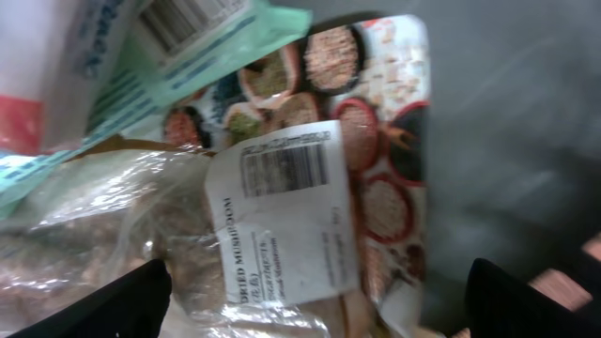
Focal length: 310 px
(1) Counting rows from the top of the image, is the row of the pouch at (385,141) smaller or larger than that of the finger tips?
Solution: Smaller
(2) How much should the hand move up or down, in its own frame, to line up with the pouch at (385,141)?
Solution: 1.6 inches up
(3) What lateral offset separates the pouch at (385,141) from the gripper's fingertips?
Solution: 1.0 inches to the right
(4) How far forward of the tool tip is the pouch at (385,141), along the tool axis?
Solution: About 0.6 inches
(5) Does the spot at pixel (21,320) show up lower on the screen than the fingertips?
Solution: Yes
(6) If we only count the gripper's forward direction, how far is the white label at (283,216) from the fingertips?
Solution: About 0.2 inches
